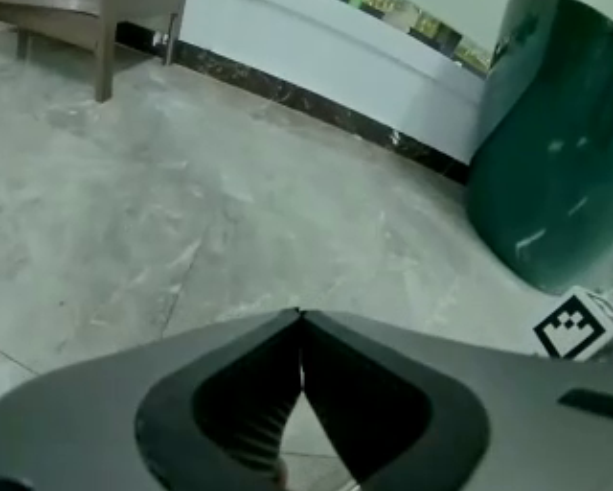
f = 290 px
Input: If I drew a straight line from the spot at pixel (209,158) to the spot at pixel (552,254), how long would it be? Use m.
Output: Best guess: 1.035 meters.
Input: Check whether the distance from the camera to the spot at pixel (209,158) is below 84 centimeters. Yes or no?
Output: yes
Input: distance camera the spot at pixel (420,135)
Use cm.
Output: Its depth is about 110.7 centimeters.
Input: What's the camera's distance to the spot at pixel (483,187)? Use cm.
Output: The camera is 88.9 centimeters from the spot at pixel (483,187).
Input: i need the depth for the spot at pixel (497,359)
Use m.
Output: Depth: 0.078 meters.
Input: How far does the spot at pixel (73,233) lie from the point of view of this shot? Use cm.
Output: I'd say 37.3 centimeters.
